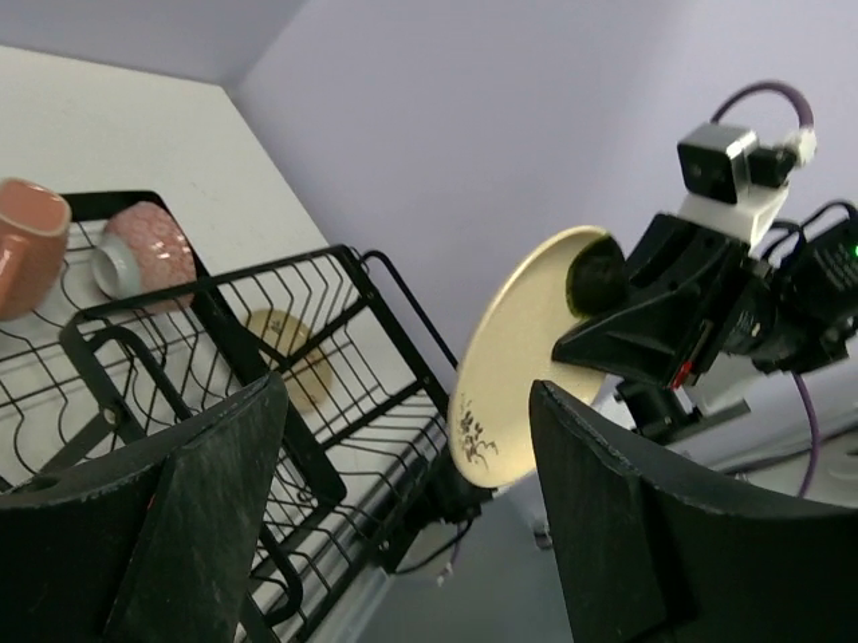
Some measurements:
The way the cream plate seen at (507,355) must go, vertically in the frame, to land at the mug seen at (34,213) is up.
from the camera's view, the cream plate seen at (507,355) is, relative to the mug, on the right.
